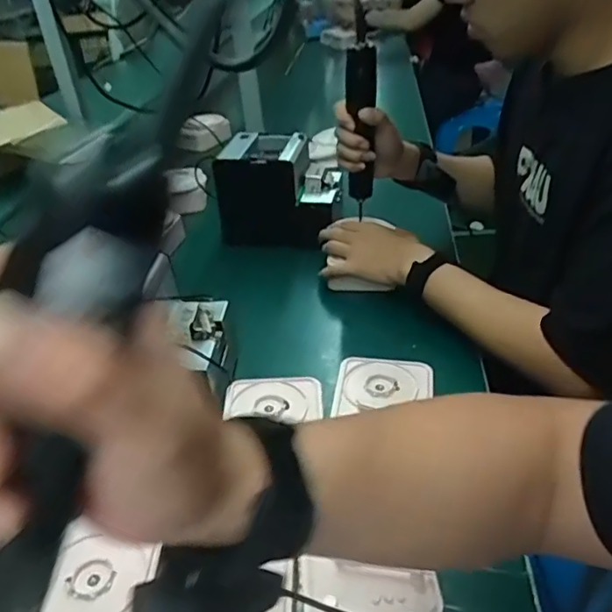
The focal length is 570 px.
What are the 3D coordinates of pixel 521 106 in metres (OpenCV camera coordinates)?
(0.262, -0.242, 0.688)

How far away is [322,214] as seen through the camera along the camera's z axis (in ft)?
2.835

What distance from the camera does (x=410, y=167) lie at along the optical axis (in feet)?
2.633

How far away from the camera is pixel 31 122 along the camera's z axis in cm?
122.4

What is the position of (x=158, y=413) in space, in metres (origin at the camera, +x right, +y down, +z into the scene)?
(-0.044, 0.032, 0.167)

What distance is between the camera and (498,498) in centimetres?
28.8

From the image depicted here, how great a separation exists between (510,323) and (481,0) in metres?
0.327

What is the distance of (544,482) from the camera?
0.950ft

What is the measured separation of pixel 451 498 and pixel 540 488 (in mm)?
47

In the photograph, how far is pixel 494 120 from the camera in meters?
2.325

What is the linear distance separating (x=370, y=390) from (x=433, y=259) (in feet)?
0.673

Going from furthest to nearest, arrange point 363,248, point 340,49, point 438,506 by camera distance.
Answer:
point 340,49 → point 363,248 → point 438,506

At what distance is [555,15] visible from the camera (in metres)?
0.632

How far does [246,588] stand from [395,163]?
2.166 ft

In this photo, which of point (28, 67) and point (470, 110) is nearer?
point (28, 67)

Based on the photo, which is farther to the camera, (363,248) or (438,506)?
(363,248)

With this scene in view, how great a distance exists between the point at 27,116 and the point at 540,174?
1093 mm

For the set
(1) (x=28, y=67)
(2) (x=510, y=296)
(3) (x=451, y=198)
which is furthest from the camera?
(1) (x=28, y=67)

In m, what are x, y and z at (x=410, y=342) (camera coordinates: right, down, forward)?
(0.127, 0.044, 0.686)

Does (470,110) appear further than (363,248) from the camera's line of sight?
Yes

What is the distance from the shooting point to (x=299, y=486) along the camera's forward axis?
23.4cm

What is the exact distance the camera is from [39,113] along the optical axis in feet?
4.066

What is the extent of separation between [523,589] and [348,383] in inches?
9.23
